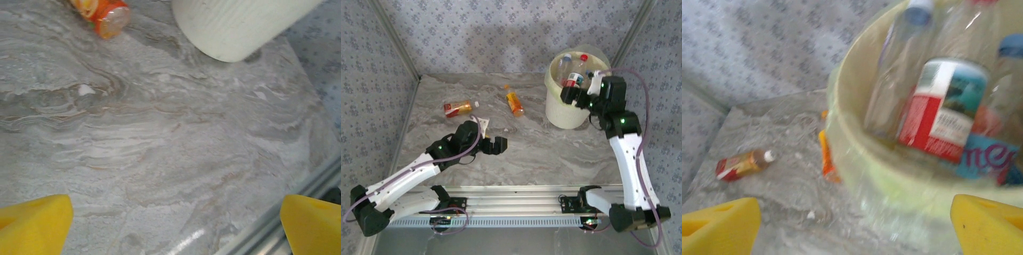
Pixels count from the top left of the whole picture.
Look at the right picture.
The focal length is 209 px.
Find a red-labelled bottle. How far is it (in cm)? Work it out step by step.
Position in the image: (945, 114)
Edges: (925, 64), (986, 86)
Size in the image = √((986 - 925)² + (86 - 64)²) = 65 px
Physical size ≈ 6.0 cm
Distance = focal length × physical size / size in the image = 209 × 6.0 / 65 = 19.3 cm
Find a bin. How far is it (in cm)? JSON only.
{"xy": [842, 133], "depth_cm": 19.6}
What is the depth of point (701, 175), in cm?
72.7
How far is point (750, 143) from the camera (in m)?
0.715
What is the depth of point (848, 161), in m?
0.184
